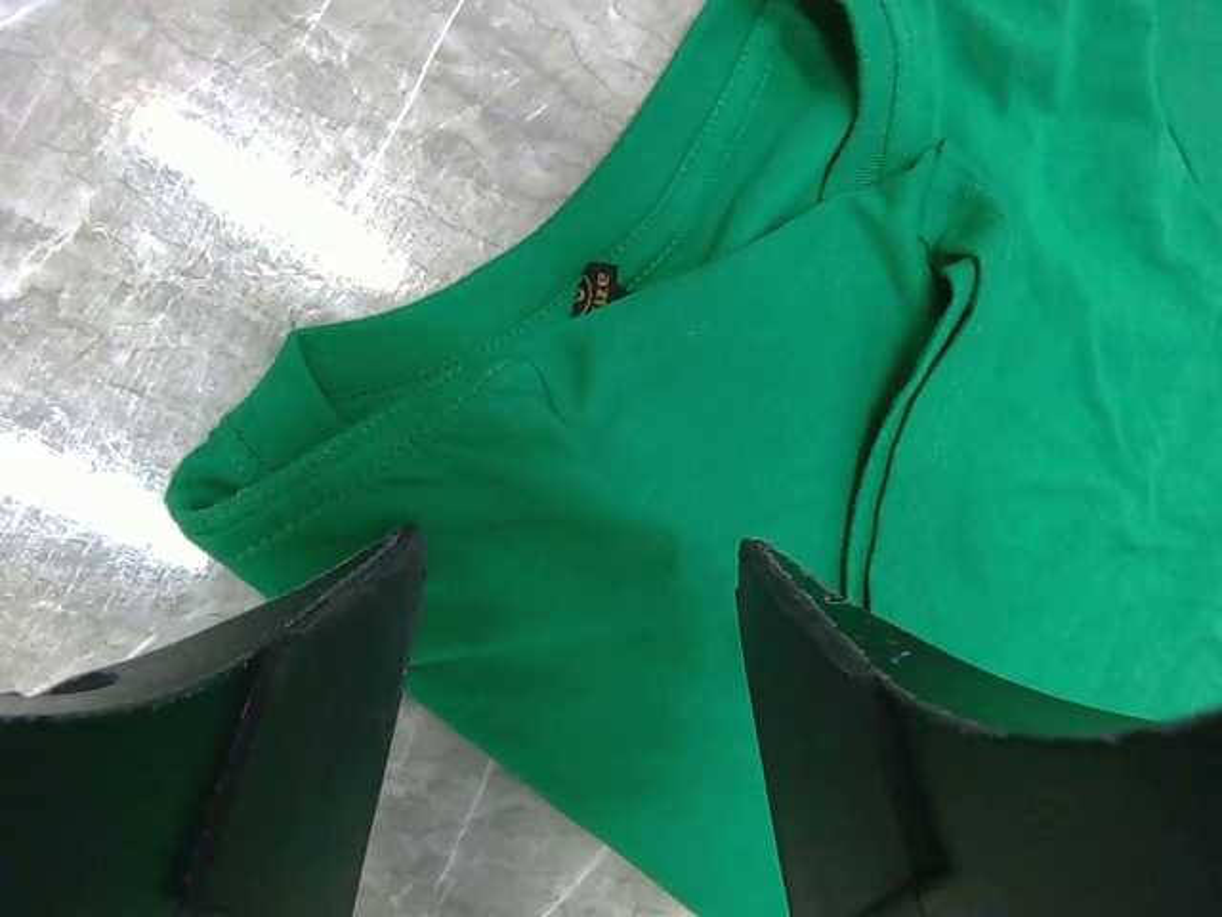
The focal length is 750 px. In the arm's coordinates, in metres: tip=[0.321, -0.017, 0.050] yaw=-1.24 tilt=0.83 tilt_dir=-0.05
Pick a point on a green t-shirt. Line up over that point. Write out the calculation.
Green t-shirt: at (909, 234)
Spot straight below the gripper: (532, 520)
Offset right in the image ≈ 0.108 m
Offset up in the image ≈ 0.075 m
Image right, in the arm's axes = (cos(yaw), sin(yaw)) = (cos(-1.24), sin(-1.24)) = (0.325, -0.946)
Image up, in the arm's axes = (-sin(yaw), cos(yaw)) = (0.946, 0.325)
Move = offset right × image right + offset up × image up = 0.108 × (0.325, -0.946) + 0.075 × (0.946, 0.325) = (0.106, -0.078) m
New position = tip + move = (0.321, -0.017) + (0.106, -0.078) = (0.427, -0.095) m
Distance to move = √(0.106² + (-0.078)²) = 0.132 m
Lined up before moving (within 0.02 m)? 0.132 ≥ 0.02, so no
